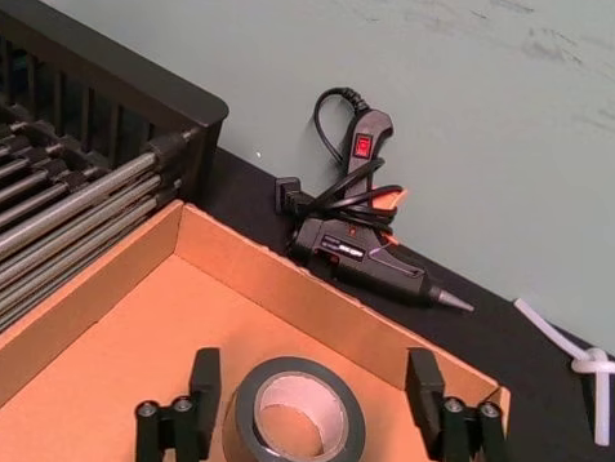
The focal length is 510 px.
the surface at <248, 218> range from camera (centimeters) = 35
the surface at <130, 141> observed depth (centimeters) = 31
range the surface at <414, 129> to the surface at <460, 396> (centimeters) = 16
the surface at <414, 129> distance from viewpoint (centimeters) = 33
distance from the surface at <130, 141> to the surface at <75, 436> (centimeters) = 17
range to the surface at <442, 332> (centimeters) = 33
